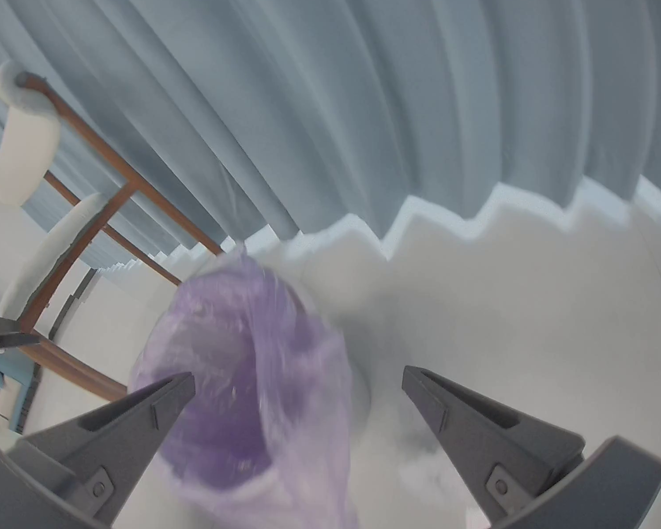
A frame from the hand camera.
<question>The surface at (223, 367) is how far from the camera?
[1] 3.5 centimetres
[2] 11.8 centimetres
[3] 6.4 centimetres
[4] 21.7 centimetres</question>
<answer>[4] 21.7 centimetres</answer>
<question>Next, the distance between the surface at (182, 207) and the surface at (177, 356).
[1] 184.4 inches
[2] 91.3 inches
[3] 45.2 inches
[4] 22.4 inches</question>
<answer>[4] 22.4 inches</answer>
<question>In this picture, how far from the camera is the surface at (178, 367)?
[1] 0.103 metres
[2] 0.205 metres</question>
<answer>[2] 0.205 metres</answer>
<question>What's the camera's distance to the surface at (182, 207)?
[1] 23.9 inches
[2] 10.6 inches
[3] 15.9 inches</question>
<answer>[1] 23.9 inches</answer>
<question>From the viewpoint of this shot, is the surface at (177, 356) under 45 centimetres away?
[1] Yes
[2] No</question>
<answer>[1] Yes</answer>
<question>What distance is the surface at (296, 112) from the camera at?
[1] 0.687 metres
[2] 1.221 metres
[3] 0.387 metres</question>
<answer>[3] 0.387 metres</answer>
